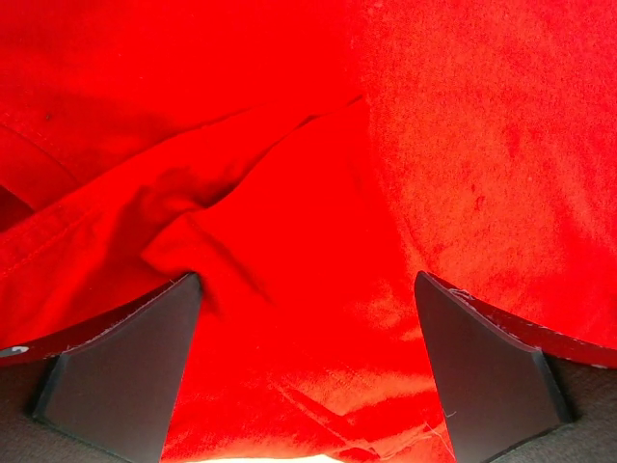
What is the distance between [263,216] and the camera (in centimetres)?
15.7

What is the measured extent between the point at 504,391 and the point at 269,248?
10.2 cm

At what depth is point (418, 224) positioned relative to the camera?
0.189m

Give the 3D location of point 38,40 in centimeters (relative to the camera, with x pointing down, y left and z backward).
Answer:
(-6.3, 8.7, -12.0)

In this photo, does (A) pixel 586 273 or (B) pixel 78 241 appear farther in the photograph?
(A) pixel 586 273

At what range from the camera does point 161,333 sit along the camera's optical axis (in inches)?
4.36

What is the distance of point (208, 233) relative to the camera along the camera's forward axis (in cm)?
14.9

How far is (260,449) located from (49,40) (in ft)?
0.603

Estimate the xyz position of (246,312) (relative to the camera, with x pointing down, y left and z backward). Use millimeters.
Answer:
(32, 28, -163)

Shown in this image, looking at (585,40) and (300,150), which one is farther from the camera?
(585,40)

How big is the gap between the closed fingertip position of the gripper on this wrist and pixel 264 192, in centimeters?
4.0

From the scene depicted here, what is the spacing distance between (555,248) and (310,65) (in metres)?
0.183

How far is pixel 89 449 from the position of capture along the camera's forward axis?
7.7 centimetres

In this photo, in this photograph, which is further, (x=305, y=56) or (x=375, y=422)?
(x=375, y=422)

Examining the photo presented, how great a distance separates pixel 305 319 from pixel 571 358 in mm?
117

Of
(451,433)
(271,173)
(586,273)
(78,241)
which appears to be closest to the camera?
(451,433)

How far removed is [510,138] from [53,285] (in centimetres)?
21.9

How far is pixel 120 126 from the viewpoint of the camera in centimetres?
13.3

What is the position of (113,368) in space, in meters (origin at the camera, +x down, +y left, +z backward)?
(0.030, 0.045, -0.084)

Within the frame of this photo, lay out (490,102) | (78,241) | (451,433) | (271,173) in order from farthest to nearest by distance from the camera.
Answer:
(490,102)
(271,173)
(78,241)
(451,433)

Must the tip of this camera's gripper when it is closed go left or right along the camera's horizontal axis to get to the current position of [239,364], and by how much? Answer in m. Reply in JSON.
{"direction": "left", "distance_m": 0.030}

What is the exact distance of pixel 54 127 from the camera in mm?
127

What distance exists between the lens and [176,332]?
0.404 ft

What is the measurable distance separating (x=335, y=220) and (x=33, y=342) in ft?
0.385

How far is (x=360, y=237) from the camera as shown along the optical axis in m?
0.174

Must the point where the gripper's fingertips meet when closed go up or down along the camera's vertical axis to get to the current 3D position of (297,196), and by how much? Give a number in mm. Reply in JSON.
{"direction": "up", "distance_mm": 35}

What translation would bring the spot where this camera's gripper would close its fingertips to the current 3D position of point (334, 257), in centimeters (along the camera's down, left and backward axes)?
(-0.8, -1.2, -2.3)
